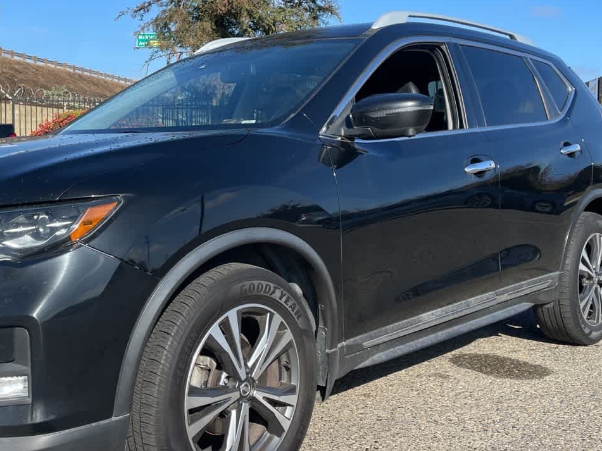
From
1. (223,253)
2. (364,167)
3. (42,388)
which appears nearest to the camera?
(42,388)

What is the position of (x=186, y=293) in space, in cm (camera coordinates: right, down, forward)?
(-36, 21, 245)

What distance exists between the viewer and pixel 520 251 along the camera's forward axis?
409cm

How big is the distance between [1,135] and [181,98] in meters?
4.92

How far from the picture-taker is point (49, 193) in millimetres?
2203

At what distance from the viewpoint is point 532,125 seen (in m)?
4.35

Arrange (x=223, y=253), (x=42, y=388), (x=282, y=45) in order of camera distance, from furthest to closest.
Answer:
(x=282, y=45) → (x=223, y=253) → (x=42, y=388)

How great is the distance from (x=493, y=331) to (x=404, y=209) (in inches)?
91.8

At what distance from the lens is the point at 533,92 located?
180 inches

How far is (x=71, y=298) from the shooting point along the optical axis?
84.1 inches

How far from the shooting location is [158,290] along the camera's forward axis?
2.32 m

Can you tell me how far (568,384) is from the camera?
13.6 feet

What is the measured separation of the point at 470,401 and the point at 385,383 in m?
0.44

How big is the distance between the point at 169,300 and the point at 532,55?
10.5 feet

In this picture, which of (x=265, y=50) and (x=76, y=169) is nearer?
(x=76, y=169)

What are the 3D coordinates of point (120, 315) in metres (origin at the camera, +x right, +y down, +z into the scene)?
(-0.52, 0.26, 2.23)

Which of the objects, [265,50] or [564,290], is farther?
[564,290]

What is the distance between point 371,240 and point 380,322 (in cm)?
36

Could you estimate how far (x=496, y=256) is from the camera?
3895 mm

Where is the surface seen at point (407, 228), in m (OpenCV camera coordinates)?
(0.43, 0.01, 3.27)

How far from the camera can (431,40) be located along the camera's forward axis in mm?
3825

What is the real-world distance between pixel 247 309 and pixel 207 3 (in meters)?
15.4

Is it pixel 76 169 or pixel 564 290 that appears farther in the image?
pixel 564 290
